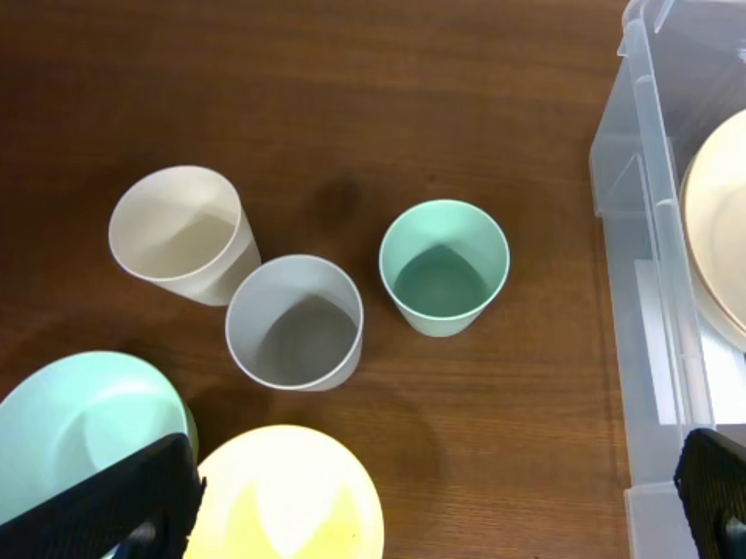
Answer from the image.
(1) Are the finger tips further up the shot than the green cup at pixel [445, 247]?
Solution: nope
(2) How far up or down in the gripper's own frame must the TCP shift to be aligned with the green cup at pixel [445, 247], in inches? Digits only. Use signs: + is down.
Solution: 2.6
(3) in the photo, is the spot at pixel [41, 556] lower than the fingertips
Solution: yep
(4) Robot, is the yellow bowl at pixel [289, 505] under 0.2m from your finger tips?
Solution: nope
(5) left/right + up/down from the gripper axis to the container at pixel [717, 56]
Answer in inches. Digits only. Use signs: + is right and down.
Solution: 7.5, -2.3
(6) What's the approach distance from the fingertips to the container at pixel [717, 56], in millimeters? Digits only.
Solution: 314
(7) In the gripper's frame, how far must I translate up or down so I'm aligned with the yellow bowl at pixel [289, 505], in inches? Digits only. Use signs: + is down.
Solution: 7.9
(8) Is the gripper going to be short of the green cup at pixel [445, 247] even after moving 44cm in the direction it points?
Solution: nope
